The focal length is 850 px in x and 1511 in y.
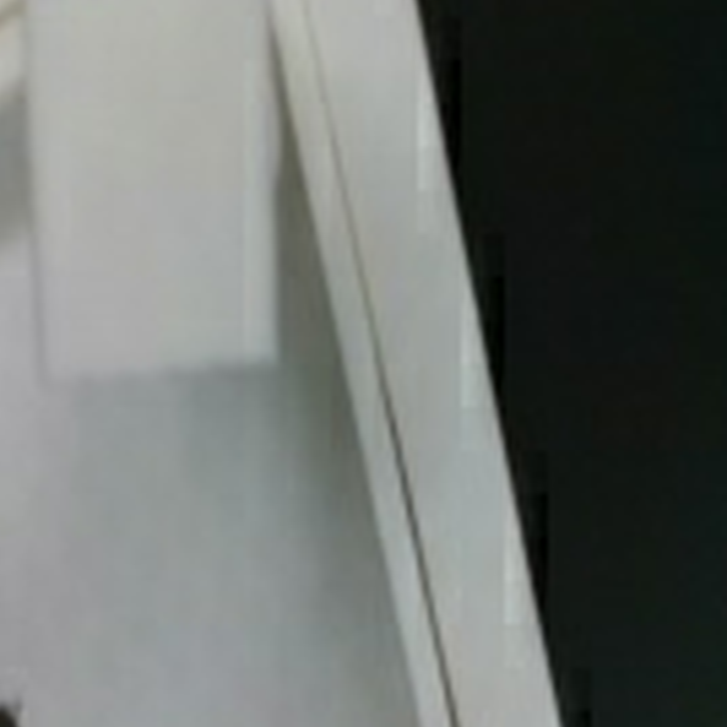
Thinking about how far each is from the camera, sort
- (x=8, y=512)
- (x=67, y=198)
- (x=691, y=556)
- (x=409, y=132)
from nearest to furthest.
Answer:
(x=67, y=198)
(x=409, y=132)
(x=8, y=512)
(x=691, y=556)

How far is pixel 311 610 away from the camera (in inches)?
8.20

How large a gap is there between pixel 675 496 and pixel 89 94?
0.531 feet

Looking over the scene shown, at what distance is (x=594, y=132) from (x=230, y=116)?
0.399ft

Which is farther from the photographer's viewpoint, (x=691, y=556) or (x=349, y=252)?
(x=691, y=556)

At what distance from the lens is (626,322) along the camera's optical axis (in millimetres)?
211

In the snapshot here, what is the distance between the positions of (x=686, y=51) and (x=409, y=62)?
0.077 metres

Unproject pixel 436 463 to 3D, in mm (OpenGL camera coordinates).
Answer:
(15, -12, -181)

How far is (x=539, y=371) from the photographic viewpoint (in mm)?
210

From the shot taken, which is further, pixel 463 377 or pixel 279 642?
pixel 279 642

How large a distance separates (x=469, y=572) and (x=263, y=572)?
2.04 inches

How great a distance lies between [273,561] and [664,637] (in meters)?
0.100

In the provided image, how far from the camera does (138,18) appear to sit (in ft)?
0.348

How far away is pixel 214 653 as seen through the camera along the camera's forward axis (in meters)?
0.207

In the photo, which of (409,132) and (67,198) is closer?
(67,198)

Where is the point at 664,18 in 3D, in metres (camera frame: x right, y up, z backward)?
(0.071, 0.046, -0.205)

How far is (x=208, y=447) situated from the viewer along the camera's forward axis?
20.1 cm

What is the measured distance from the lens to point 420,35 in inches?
6.71

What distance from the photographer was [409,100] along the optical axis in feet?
0.562

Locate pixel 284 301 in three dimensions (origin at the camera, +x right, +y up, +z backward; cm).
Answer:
(-1.8, 0.8, -20.0)

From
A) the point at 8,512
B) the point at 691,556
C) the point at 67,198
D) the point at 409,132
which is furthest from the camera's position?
the point at 691,556

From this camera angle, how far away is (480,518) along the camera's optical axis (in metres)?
0.183
